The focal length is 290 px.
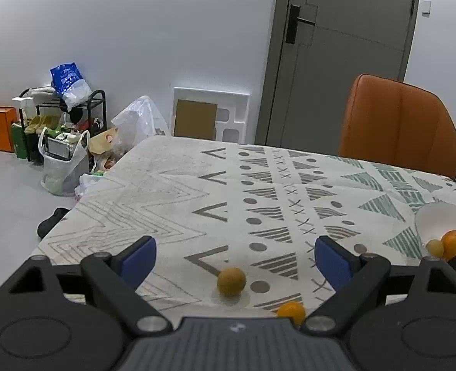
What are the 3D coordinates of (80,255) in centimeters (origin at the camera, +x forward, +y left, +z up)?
(25.8, 15.0, -7.2)

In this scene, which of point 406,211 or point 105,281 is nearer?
point 105,281

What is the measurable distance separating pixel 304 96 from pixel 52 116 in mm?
1678

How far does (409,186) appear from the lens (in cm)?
46.4

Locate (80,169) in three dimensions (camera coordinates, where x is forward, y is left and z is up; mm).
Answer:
(1514, 859, 87)

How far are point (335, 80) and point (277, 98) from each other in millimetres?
378

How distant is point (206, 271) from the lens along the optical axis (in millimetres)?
266

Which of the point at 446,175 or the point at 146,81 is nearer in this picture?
the point at 446,175

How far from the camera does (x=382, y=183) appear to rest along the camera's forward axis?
1.491 feet

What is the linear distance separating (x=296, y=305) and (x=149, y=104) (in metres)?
1.529

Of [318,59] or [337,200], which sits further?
[318,59]

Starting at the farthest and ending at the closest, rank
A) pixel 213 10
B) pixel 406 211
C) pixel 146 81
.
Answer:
1. pixel 146 81
2. pixel 213 10
3. pixel 406 211

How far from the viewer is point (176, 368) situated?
0.155 ft

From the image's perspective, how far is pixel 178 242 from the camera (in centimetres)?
29.5

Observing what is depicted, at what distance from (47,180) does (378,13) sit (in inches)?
87.44

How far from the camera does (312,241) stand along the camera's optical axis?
0.309m

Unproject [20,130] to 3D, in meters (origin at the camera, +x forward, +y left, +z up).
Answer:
(1.625, 1.489, 0.369)

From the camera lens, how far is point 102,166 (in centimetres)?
157.5

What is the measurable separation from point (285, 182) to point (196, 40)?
4.521 feet

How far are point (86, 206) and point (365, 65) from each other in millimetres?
1710

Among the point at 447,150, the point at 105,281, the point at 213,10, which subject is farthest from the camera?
the point at 213,10

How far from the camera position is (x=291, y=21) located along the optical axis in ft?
4.615

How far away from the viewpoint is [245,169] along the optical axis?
454mm
